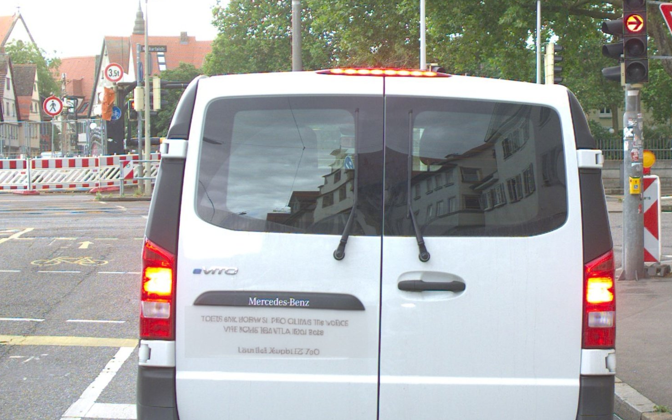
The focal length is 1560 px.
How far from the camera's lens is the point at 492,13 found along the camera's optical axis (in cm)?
5073

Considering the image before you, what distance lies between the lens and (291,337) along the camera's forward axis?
18.6ft

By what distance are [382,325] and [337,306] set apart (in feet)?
0.61

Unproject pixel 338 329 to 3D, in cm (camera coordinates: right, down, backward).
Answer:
(1, 43, -571)

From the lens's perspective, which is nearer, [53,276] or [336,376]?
[336,376]

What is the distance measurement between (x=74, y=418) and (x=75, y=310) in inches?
219

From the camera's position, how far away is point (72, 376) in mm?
10929

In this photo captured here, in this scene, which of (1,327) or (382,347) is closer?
(382,347)

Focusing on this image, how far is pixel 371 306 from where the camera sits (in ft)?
18.6

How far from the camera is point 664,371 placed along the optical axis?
1068 centimetres

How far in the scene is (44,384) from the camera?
1051 cm

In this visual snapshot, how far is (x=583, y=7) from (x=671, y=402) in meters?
40.9

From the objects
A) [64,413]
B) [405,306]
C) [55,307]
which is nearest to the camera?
[405,306]

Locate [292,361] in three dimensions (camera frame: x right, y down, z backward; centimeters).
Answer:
(-16, 55, -568)

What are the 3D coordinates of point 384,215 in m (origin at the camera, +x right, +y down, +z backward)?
(0.18, 0.02, -5.69)

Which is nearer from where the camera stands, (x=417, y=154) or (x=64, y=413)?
(x=417, y=154)

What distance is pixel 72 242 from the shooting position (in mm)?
23615

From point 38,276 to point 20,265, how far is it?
1.29m

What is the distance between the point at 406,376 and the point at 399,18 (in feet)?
142

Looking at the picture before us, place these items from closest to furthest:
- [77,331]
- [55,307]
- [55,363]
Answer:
[55,363]
[77,331]
[55,307]

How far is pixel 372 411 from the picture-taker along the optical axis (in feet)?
18.7

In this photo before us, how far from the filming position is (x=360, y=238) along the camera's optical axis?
5.66m

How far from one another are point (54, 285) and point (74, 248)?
17.2ft
